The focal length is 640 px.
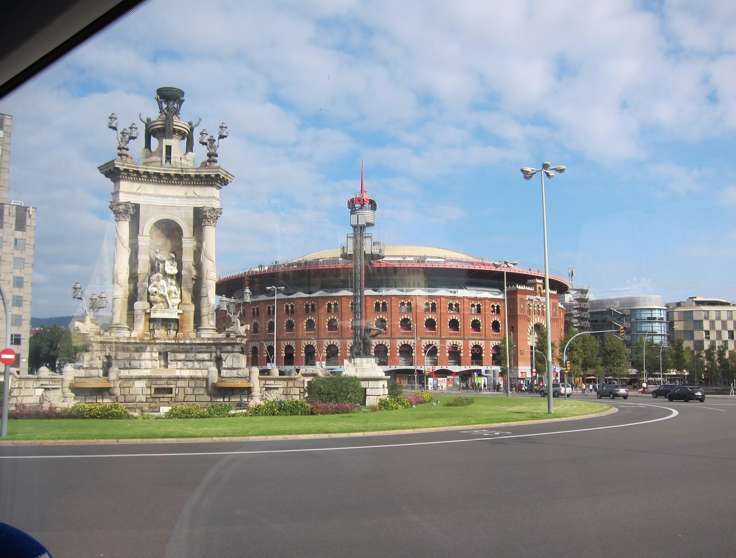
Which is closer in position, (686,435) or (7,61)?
(7,61)

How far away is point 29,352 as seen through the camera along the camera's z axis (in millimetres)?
17047

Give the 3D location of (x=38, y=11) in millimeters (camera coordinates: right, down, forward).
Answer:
(-2639, -2136, 5098)

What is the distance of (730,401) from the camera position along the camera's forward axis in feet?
150

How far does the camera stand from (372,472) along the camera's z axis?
11859 mm

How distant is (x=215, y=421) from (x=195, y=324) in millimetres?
9613

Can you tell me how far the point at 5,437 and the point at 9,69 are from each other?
14.2 metres

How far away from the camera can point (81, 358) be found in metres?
27.9

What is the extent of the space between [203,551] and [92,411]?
19343 millimetres

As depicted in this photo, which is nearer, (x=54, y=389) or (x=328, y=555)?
(x=328, y=555)

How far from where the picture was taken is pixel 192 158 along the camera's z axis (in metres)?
32.9

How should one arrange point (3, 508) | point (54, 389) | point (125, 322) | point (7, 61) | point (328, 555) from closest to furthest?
point (7, 61) → point (328, 555) → point (3, 508) → point (54, 389) → point (125, 322)

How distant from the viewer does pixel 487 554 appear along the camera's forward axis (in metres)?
6.84

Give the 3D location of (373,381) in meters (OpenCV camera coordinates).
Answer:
(0.29, 5.28, 32.91)

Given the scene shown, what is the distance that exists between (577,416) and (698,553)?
21066 mm

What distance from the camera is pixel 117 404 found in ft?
83.3

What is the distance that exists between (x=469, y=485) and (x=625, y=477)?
2.94 m

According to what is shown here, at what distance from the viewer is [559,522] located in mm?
8102

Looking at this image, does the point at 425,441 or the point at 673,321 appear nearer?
the point at 425,441

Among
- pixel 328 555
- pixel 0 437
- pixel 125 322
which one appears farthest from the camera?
pixel 125 322

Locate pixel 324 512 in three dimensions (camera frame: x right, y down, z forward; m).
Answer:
(-0.59, 3.18, 8.70)

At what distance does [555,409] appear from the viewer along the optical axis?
28812mm

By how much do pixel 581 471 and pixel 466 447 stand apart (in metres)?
4.41
